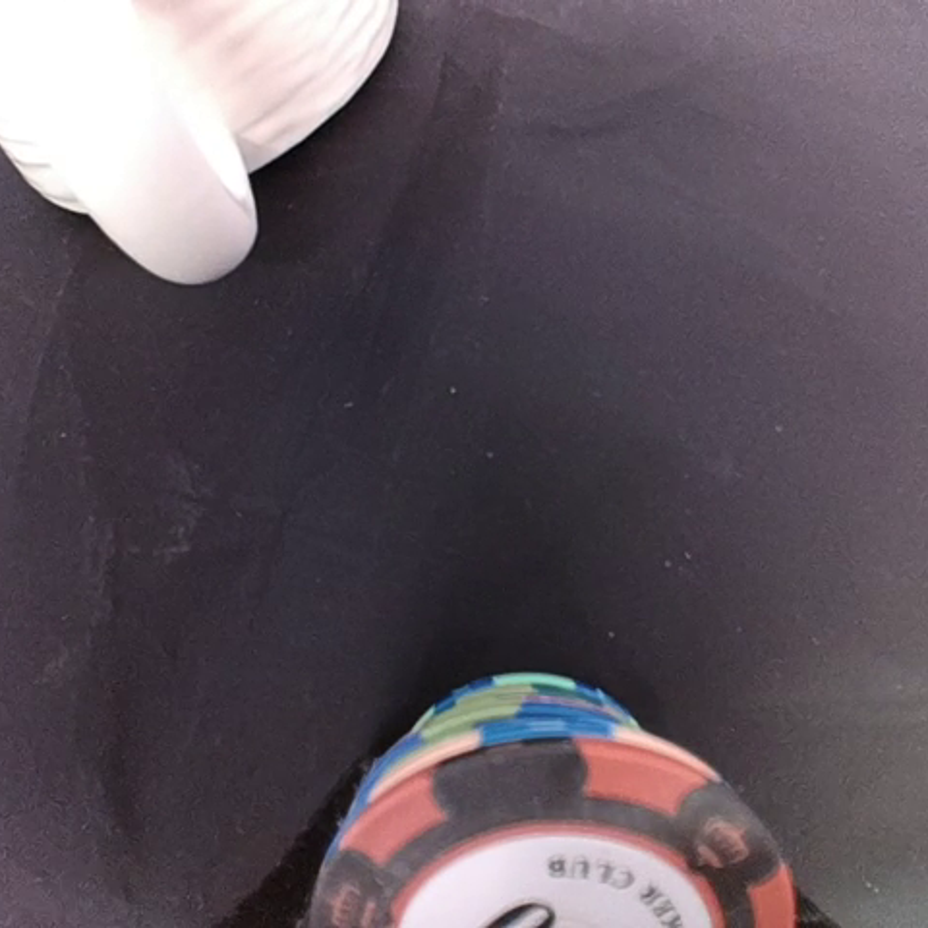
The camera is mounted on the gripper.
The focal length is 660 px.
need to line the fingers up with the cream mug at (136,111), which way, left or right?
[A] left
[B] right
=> [A]
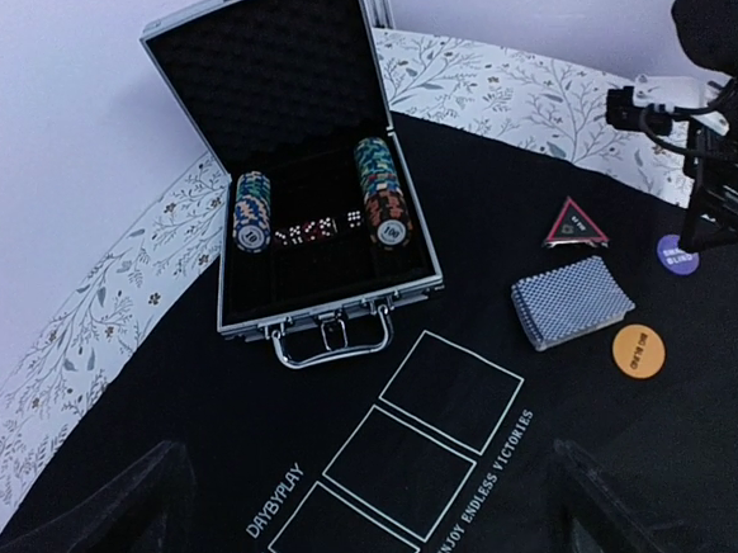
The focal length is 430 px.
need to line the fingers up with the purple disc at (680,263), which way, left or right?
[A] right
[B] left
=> [A]
